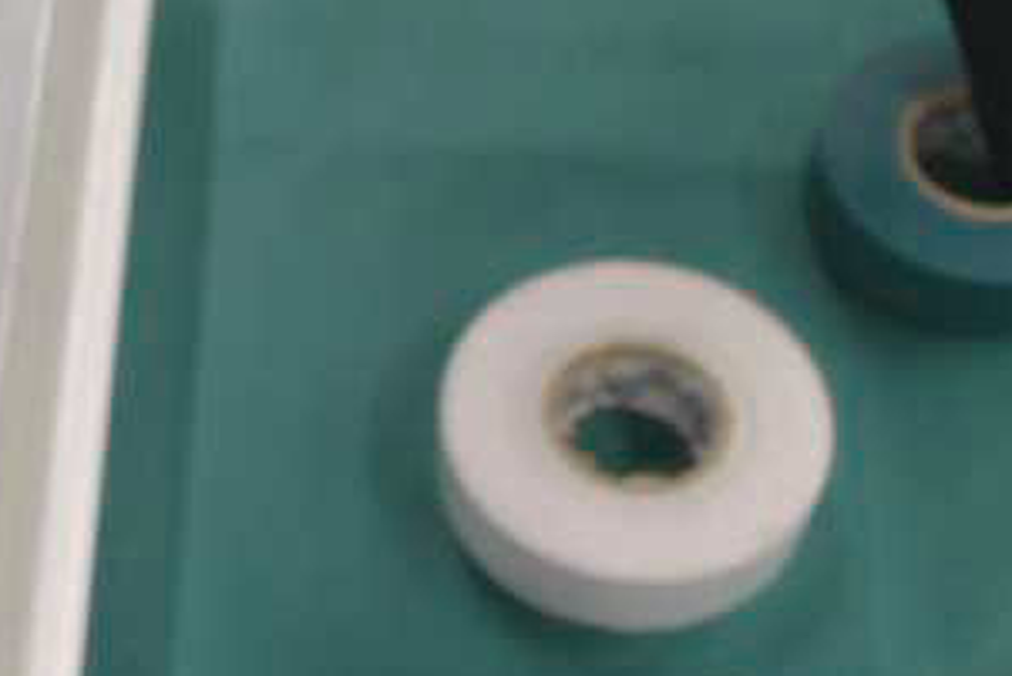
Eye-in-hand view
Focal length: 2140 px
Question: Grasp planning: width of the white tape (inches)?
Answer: 3.0 inches

